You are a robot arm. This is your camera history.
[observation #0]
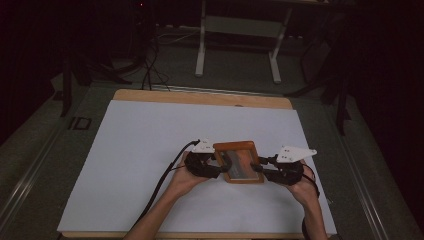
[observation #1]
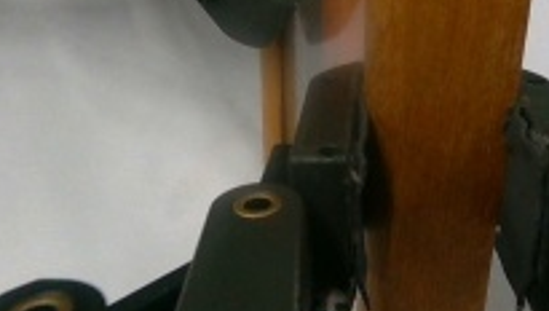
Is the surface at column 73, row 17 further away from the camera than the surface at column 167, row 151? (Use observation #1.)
yes

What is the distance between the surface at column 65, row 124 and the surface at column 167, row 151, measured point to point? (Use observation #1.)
Somewhere around 1.8 inches.

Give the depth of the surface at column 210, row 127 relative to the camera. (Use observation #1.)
Looks like 9.9 inches.

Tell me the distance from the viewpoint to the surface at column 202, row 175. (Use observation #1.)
9.4 inches or so.

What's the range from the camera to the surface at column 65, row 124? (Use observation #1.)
I'd estimate 10.2 inches.

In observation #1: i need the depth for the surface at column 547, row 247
Roughly 2.9 inches from the viewpoint.

